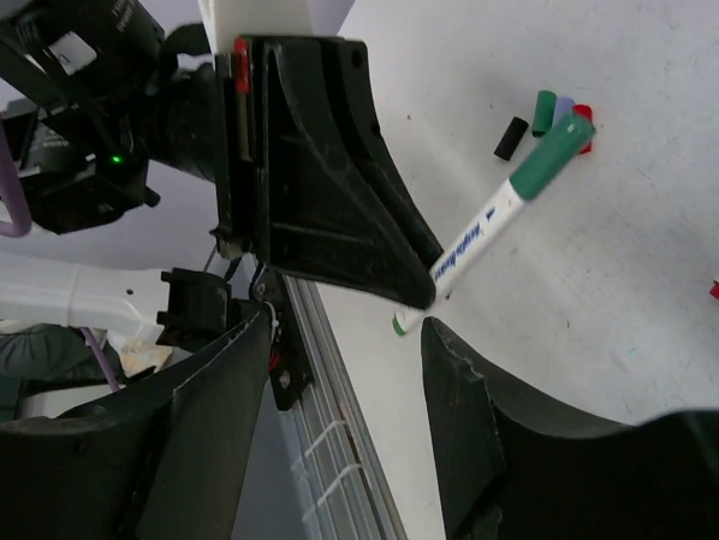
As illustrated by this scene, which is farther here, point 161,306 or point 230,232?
point 161,306

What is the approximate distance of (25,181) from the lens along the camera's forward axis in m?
0.259

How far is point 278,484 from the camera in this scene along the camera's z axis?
20.65 inches

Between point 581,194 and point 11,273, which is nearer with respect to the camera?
point 581,194

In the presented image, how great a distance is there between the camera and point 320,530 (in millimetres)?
446

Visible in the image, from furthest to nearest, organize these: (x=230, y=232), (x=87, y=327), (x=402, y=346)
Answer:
(x=87, y=327)
(x=402, y=346)
(x=230, y=232)

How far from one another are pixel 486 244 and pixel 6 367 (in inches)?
67.75

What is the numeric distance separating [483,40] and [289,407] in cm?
41.7

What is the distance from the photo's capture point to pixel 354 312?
47.2cm

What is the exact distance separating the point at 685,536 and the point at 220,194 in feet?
0.677

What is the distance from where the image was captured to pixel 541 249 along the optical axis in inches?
12.27

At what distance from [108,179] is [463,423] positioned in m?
0.244

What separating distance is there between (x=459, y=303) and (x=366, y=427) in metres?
0.148

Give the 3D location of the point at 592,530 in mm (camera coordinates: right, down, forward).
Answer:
(24, 27, 47)

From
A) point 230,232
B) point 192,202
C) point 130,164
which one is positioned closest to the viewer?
point 230,232

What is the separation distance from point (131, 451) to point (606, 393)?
262mm

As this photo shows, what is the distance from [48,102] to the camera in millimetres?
233

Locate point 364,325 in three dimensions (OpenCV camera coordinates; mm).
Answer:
(5, 53, 453)

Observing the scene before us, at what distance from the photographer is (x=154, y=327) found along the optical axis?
46.9cm

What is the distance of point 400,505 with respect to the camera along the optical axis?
1.200 ft

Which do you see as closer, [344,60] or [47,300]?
[344,60]

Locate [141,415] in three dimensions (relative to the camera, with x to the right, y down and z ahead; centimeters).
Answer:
(-3.3, 2.2, 7.2)

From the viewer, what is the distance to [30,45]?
194 mm
